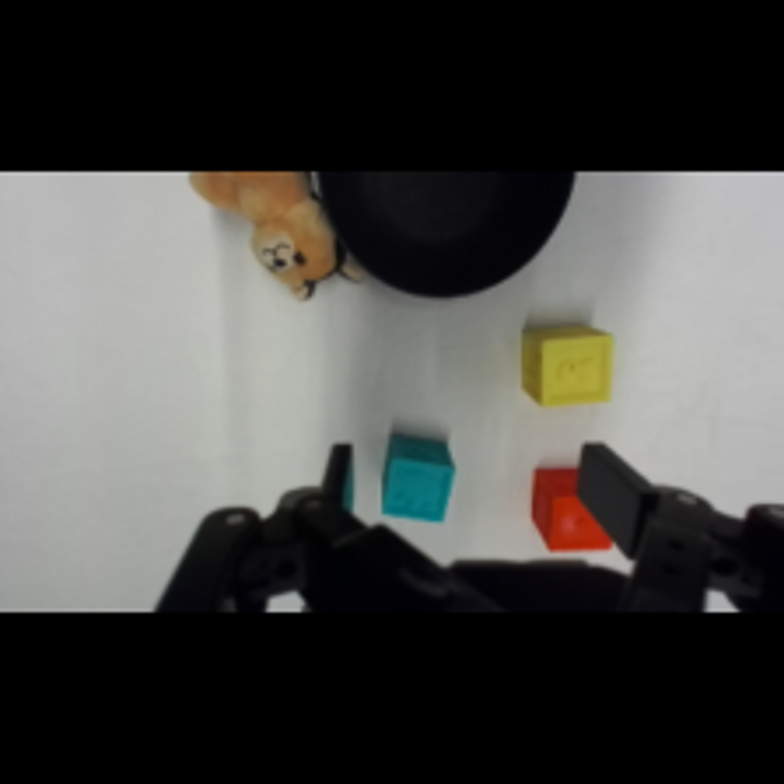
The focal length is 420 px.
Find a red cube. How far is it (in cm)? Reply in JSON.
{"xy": [568, 509], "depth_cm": 37.3}
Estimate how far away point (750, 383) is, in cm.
39.3
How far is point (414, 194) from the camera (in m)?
0.347
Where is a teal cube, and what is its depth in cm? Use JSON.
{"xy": [418, 474], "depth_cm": 36.9}
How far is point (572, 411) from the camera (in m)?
0.402
